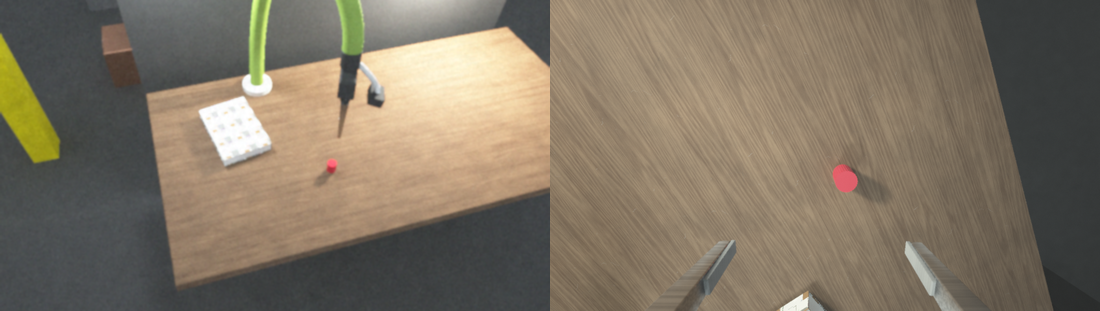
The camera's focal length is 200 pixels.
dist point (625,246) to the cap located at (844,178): 28.8cm
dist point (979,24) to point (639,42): 36.7cm
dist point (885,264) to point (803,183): 16.8cm
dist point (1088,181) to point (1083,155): 15.7cm
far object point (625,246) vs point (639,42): Point (625,246)
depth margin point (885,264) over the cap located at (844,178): 6.1cm
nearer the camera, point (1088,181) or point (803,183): Point (803,183)
